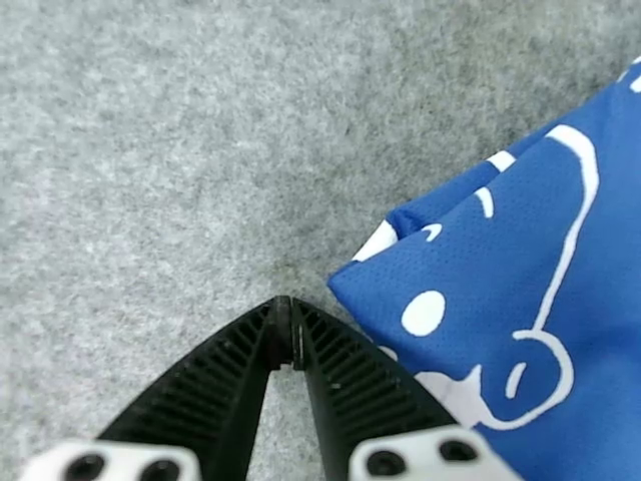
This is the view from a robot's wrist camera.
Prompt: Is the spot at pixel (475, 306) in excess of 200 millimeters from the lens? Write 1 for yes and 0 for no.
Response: 0

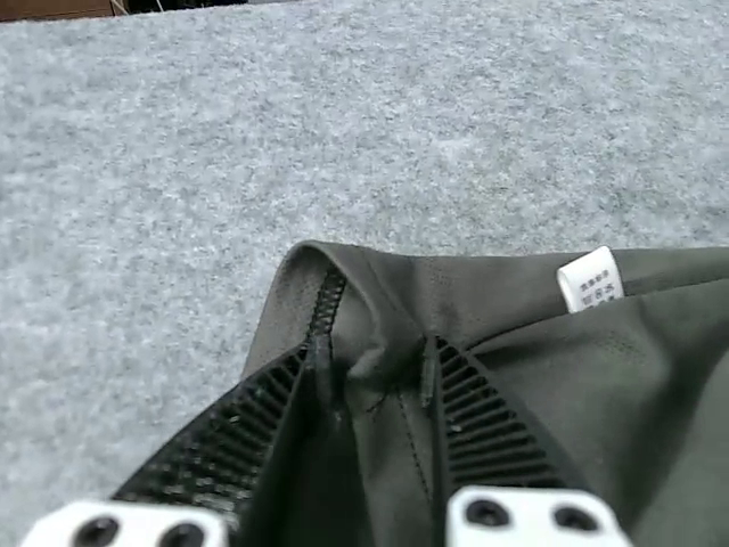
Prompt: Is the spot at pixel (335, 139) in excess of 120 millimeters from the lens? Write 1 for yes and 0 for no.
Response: 1

